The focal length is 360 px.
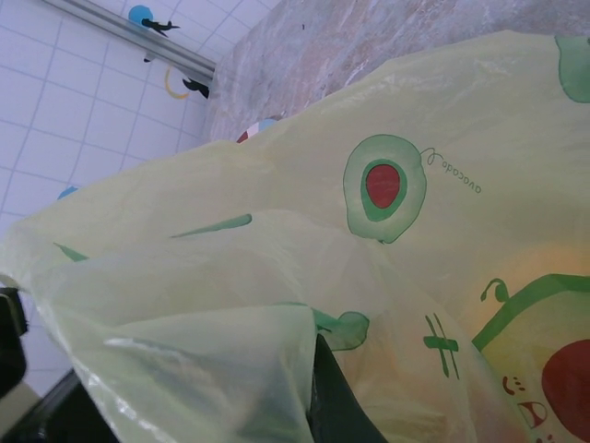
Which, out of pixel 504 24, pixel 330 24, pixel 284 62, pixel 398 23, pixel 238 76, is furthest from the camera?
pixel 238 76

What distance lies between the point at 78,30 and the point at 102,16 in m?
0.054

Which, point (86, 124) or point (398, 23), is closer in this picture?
point (398, 23)

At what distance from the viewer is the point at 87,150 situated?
0.696 meters

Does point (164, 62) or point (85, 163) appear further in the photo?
point (164, 62)

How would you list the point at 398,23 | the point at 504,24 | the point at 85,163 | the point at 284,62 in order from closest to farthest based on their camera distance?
the point at 504,24 → the point at 398,23 → the point at 284,62 → the point at 85,163

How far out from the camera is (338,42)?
39.1 cm

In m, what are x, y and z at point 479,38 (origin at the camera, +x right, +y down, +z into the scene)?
(0.113, -0.114, 0.222)

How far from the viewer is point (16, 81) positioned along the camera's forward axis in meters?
0.633

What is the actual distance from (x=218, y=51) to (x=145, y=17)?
0.148 m

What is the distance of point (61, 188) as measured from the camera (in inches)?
26.47

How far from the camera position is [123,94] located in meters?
0.731

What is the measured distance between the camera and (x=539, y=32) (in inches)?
8.27

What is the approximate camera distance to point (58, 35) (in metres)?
0.667

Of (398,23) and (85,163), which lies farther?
(85,163)

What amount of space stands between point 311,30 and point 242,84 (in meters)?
0.192

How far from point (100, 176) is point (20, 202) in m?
0.138

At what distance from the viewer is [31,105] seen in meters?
0.646

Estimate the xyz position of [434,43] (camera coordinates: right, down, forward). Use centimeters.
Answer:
(10.5, -13.7, 27.6)

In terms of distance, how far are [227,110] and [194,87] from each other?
0.748 ft

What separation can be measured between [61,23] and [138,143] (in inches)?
9.83

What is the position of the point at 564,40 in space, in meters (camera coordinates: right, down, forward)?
(0.144, -0.098, 0.193)

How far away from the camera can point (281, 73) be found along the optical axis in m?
0.492
